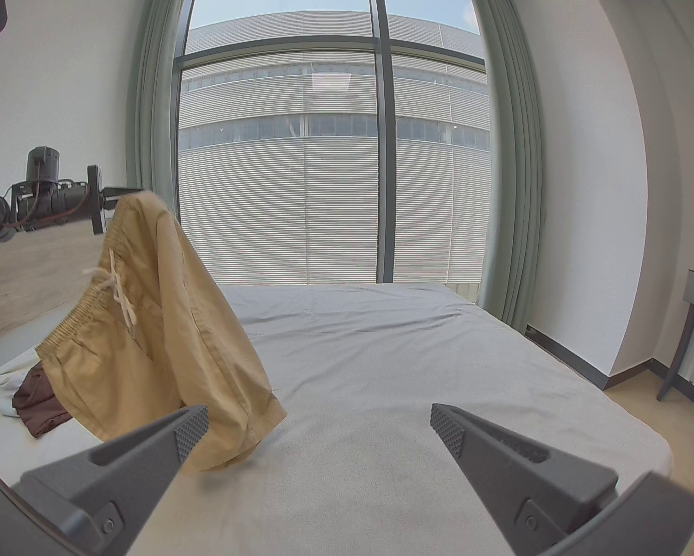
<question>Please report the distance between the lens and the spot at pixel (273, 85).</question>
<answer>about 130cm</answer>
<question>Which is nearer to us in this shot, the spot at pixel (221, 481) or the spot at pixel (413, 152)?</question>
<answer>the spot at pixel (221, 481)</answer>
<question>What's the z-distance of the spot at pixel (166, 154) from the camera?</question>
<answer>about 116cm</answer>
<question>Which object, the spot at pixel (424, 426) or the spot at pixel (517, 217), has more distance to the camera?</question>
<answer>the spot at pixel (517, 217)</answer>
<question>What depth would a depth sensor at the camera report for the spot at pixel (469, 119)?</question>
<answer>about 138cm</answer>
<question>what is distance between the spot at pixel (273, 85) and the spot at pixel (517, 217)</question>
<answer>about 181cm</answer>
